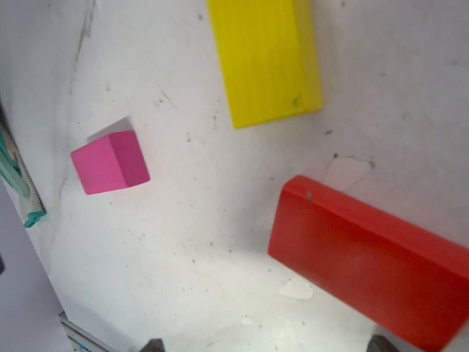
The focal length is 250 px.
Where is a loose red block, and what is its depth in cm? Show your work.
Location: (381, 263)
Endpoints: (353, 307), (398, 218)
Span in pixels = sqrt((398 - 353)^2 + (307 - 218)^2) = 100 px
Physical span ≈ 3.1 cm
Depth = focal length * physical span / span in pixels = 250 * 3.1 / 100 = 7.8 cm
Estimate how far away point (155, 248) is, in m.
0.17
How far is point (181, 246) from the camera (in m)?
0.16
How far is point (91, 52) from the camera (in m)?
0.14
